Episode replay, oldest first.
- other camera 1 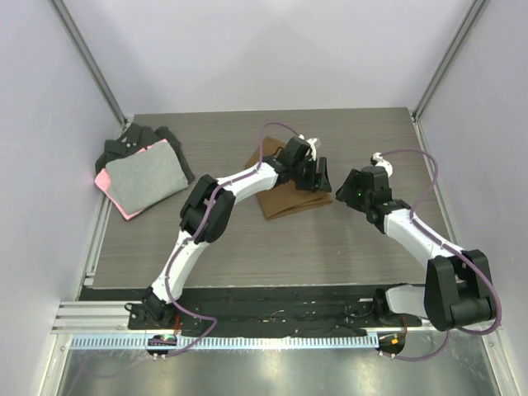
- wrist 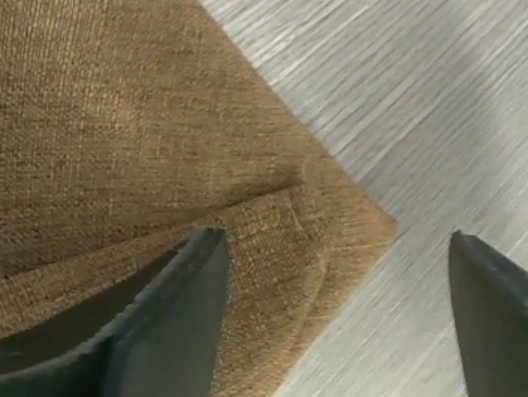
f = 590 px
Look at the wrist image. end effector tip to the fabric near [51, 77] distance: 0.075 m.
